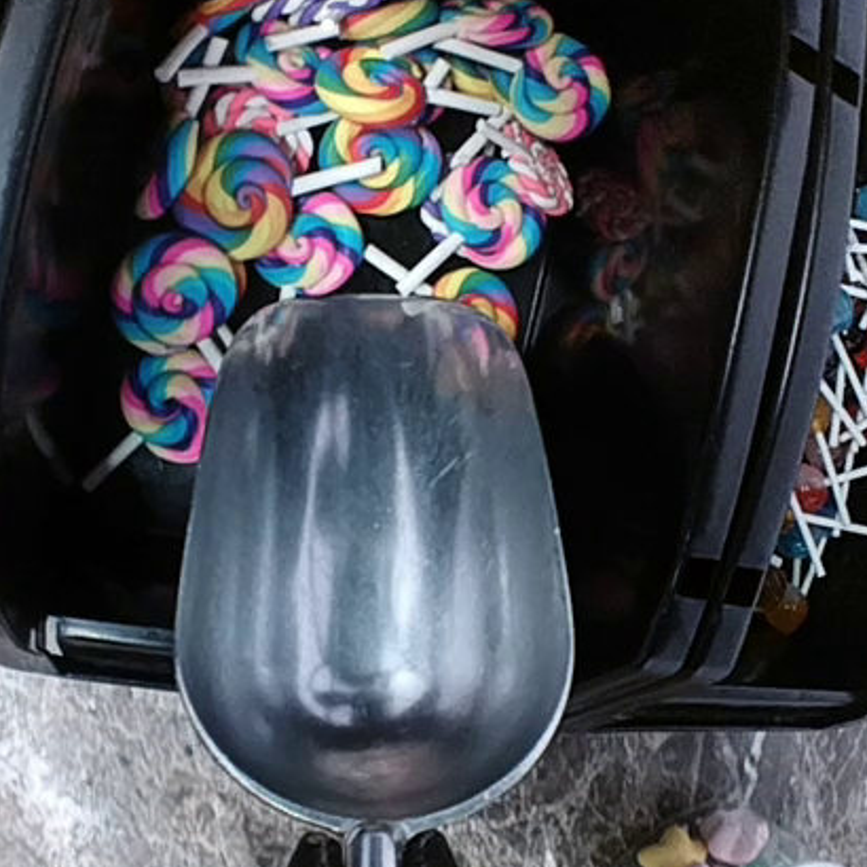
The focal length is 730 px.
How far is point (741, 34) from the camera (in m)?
0.097
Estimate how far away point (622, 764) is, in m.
0.205
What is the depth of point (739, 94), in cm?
9.9
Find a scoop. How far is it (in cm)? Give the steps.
Pixel: (375, 639)
Edge pixels: (178, 648), (572, 648)
Apparent size = 572 - 178 = 394 px
True size ≈ 5.7 cm
Depth = focal length × true size / apparent size = 730 × 5.7 / 394 = 10.6 cm
